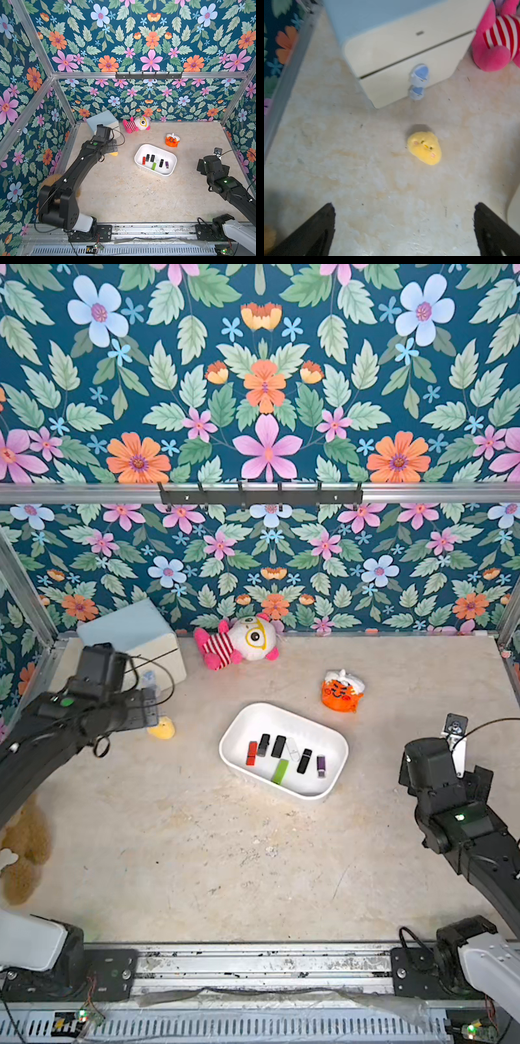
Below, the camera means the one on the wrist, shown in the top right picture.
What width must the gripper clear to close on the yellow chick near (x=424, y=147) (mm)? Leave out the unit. 64
